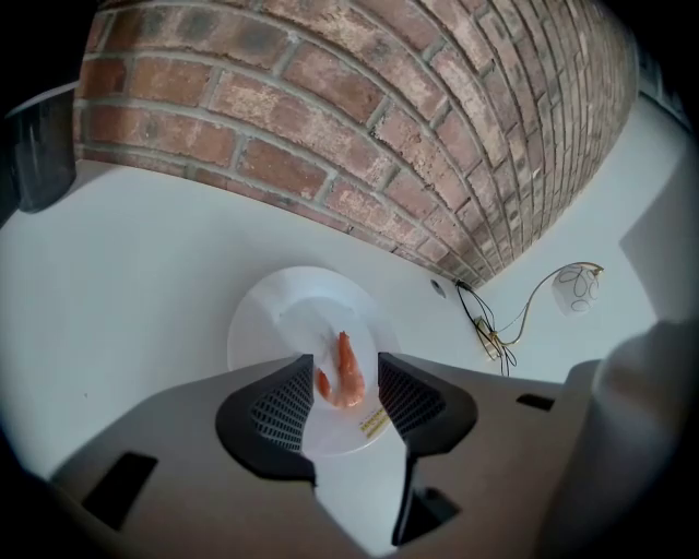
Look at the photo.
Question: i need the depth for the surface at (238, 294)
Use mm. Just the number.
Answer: 115

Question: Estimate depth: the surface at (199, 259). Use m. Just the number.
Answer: 0.108

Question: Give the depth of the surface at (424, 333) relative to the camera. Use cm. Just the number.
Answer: 23.9

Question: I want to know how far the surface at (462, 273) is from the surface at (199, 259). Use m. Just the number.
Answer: 0.668

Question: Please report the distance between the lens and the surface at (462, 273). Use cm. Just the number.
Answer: 51.8

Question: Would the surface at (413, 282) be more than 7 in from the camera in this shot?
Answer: yes

